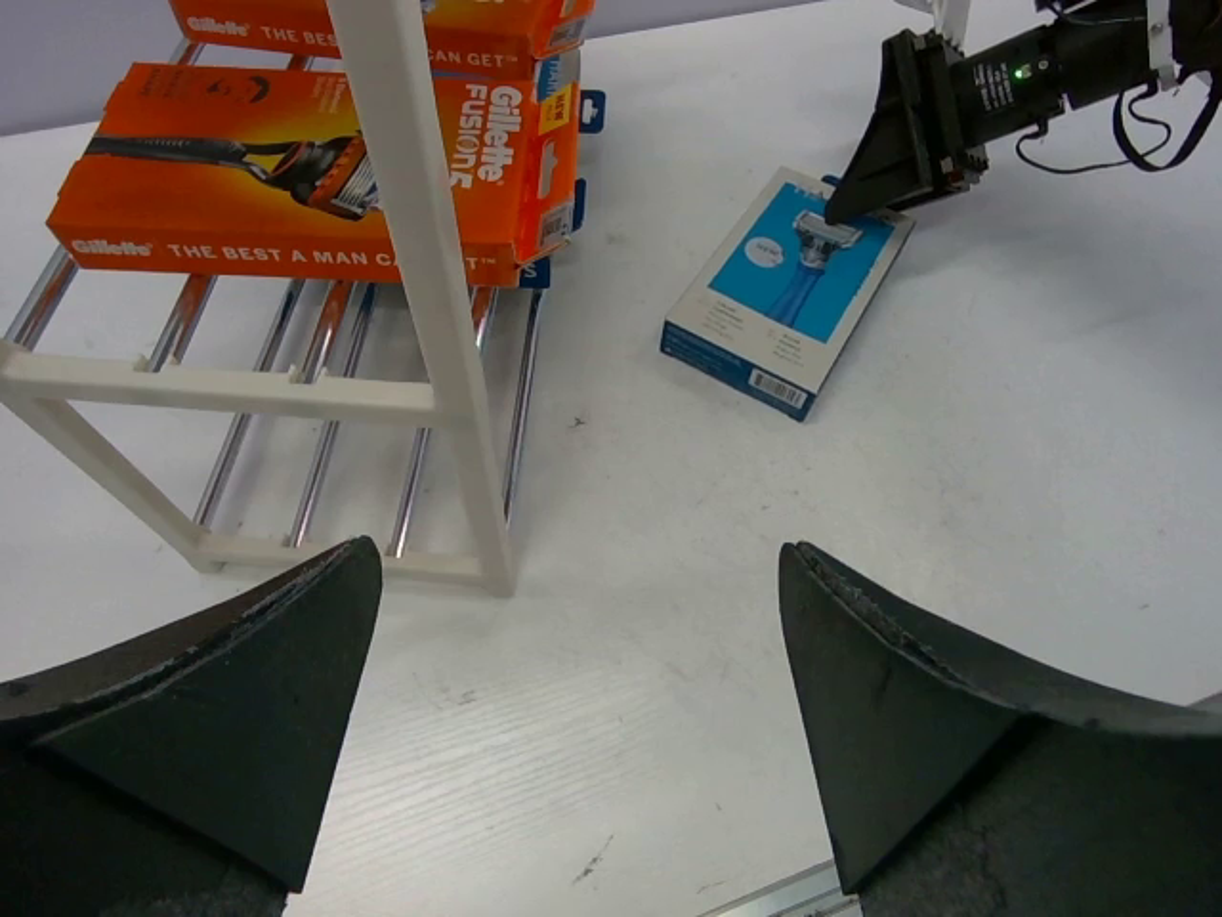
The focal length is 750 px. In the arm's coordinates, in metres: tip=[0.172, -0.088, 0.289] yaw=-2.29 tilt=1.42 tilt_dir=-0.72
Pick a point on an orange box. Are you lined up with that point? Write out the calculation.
Orange box: at (218, 170)
Spot straight below the gripper: (575, 774)
Gap right in the image ≈ -0.148 m
Gap up in the image ≈ 0.183 m
Image right, in the arm's axes = (cos(yaw), sin(yaw)) = (cos(-2.29), sin(-2.29)) = (-0.659, -0.752)
Image up, in the arm's axes = (-sin(yaw), cos(yaw)) = (0.752, -0.659)
Move = gap right × image right + gap up × image up = -0.148 × (-0.659, -0.752) + 0.183 × (0.752, -0.659) = (0.235, -0.009) m
New position = tip + move = (0.172, -0.088) + (0.235, -0.009) = (0.407, -0.097) m
Distance to move = √(0.235² + (-0.009)²) = 0.235 m
Lined up (within 0.02 m)? 0.235 ≥ 0.02, so no
